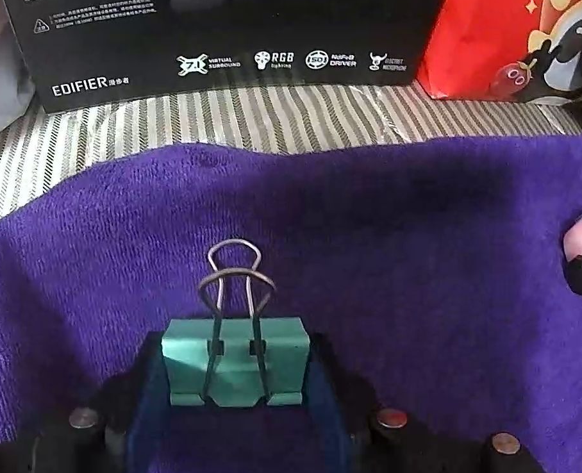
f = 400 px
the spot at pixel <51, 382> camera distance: 94 millimetres
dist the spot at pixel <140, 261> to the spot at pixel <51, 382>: 48 millimetres
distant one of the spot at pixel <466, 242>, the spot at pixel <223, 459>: The spot at pixel <466, 242>
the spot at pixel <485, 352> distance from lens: 136 millimetres
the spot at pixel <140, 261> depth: 118 millimetres
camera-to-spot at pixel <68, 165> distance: 158 millimetres
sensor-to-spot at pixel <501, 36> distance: 174 millimetres
